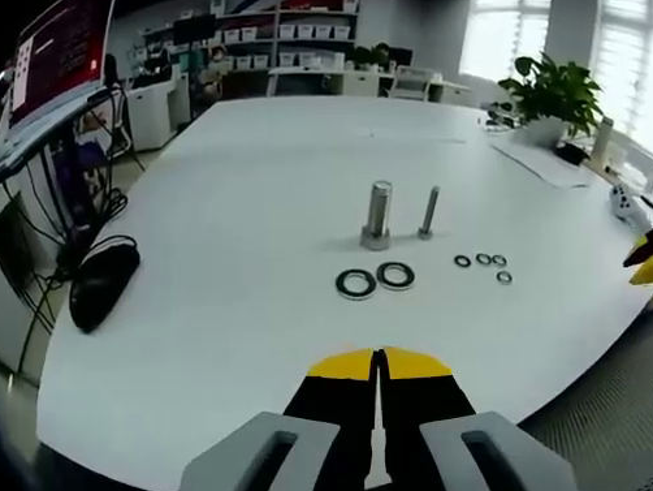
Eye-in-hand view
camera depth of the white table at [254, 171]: 43 cm
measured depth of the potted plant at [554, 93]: 56 cm
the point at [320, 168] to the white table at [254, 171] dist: 11 cm
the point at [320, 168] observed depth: 43 cm
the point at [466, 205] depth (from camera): 35 cm
